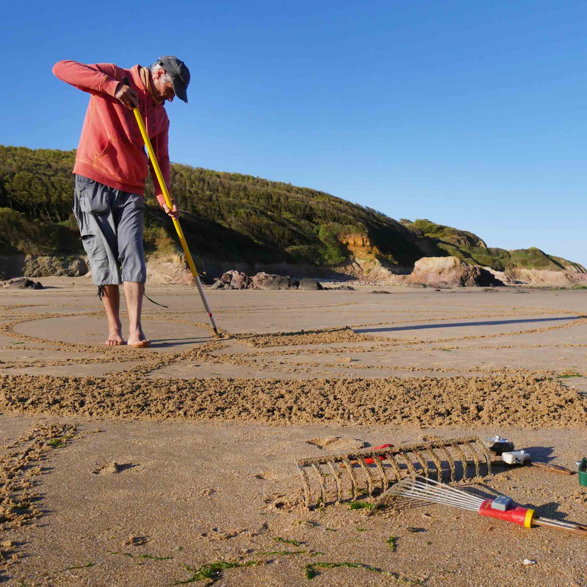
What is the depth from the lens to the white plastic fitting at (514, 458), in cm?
230.1
